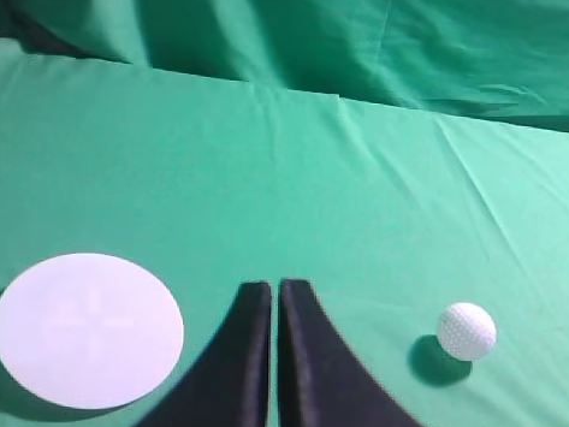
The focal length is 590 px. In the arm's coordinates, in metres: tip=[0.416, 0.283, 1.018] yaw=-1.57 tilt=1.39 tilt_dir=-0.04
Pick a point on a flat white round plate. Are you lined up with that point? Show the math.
Flat white round plate: pixel (88, 331)
Where the gripper would land if lowered straight down: below the image
Error right in the image ≈ -0.075 m
Error up in the image ≈ 0.180 m
Image right, in the arm's axes = (cos(yaw), sin(yaw)) = (cos(-1.57), sin(-1.57)) = (0.001, -1.000)
Image up, in the arm's axes = (-sin(yaw), cos(yaw)) = (1.000, 0.001)
Move = error right * image right + error up * image up = -0.075 * (0.001, -1.000) + 0.180 * (1.000, 0.001) = (0.180, 0.075) m
Target = tip + move = (0.416, 0.283) + (0.180, 0.075) = (0.596, 0.358) m
Length of the move = sqrt(0.180^2 + 0.075^2) = 0.195 m
Lined up (within 0.02 m)? 0.195 >= 0.02, so no
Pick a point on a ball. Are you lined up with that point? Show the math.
Ball: pixel (468, 331)
Where the gripper would land if lowered straight down: below the image
Error right in the image ≈ 0.174 m
Error up in the image ≈ 0.203 m
Image right, in the arm's axes = (cos(yaw), sin(yaw)) = (cos(-1.57), sin(-1.57)) = (0.001, -1.000)
Image up, in the arm's axes = (-sin(yaw), cos(yaw)) = (1.000, 0.001)
Move = error right * image right + error up * image up = 0.174 * (0.001, -1.000) + 0.203 * (1.000, 0.001) = (0.203, -0.174) m
Target = tip + move = (0.416, 0.283) + (0.203, -0.174) = (0.619, 0.109) m
Length of the move = sqrt(0.203^2 + (-0.174)^2) = 0.267 m
Lined up (within 0.02 m)? 0.267 >= 0.02, so no
